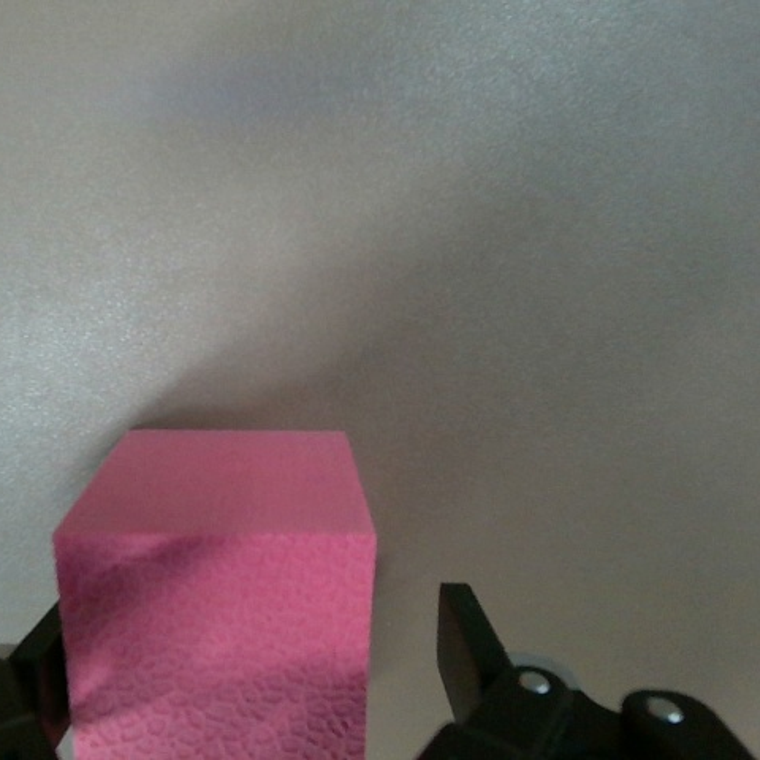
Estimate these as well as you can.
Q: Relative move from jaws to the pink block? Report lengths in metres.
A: 0.01 m to the left / 0.04 m up / 0.05 m back
